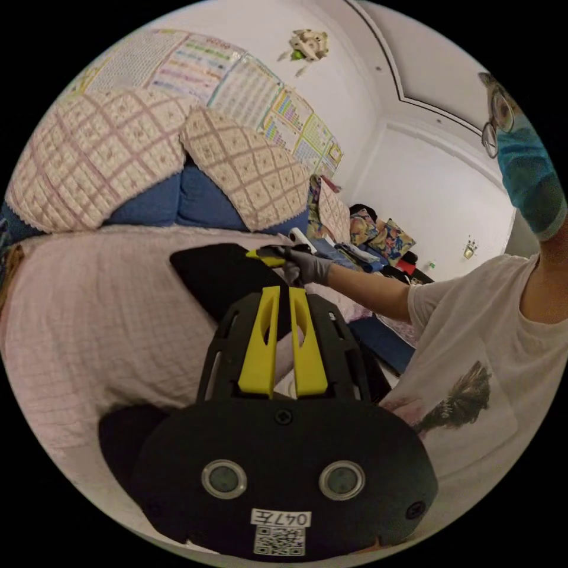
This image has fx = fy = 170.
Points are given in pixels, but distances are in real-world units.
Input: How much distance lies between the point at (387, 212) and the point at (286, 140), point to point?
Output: 241 cm
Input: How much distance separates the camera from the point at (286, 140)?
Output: 152 cm
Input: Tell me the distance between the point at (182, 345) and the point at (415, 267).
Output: 362 cm
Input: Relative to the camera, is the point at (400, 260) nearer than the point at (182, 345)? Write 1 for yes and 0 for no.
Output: 0
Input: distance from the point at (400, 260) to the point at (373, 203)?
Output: 131 cm
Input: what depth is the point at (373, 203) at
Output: 290 cm
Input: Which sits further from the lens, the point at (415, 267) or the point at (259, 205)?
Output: The point at (415, 267)
